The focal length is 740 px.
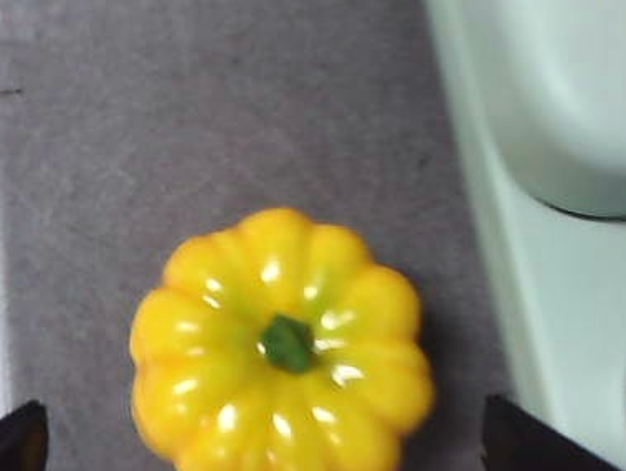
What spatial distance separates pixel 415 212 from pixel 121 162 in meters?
0.099

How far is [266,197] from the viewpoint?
0.246 metres

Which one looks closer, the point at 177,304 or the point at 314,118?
the point at 177,304

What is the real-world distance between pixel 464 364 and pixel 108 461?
114mm

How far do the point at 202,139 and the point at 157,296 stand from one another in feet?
0.254

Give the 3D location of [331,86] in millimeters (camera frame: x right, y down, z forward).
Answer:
(6, -51, 258)

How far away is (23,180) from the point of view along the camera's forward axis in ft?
0.802

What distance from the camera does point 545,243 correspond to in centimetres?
18.8

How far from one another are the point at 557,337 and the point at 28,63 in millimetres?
193

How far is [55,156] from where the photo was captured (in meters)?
0.247

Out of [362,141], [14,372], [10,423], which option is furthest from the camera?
[362,141]

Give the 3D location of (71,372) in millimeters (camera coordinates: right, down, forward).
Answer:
(-76, 43, 229)

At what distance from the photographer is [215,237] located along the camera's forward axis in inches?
7.75

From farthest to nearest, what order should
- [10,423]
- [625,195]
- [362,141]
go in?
1. [362,141]
2. [625,195]
3. [10,423]

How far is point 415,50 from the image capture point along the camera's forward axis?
0.263 meters

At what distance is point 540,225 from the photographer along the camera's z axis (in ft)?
0.621

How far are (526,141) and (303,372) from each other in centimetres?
7.6

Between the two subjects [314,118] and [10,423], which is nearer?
[10,423]

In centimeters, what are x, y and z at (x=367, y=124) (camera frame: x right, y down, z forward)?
(1.8, -3.8, 25.5)

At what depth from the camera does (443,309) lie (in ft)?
0.785

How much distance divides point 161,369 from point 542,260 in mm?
98

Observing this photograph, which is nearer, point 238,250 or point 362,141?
point 238,250

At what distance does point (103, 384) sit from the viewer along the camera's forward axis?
9.00 inches
